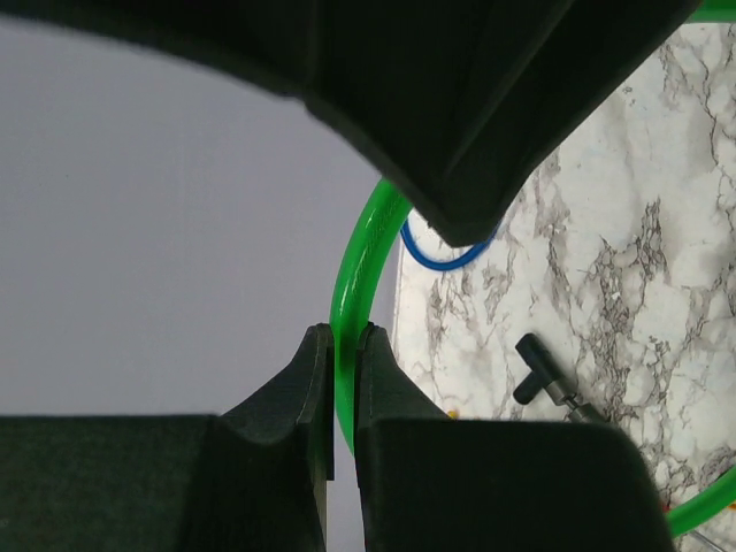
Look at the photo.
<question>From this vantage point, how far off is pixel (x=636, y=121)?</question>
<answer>approx. 15.6 in</answer>
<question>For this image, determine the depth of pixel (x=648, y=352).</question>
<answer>approx. 15.6 in</answer>
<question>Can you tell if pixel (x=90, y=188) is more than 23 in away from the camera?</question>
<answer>no</answer>
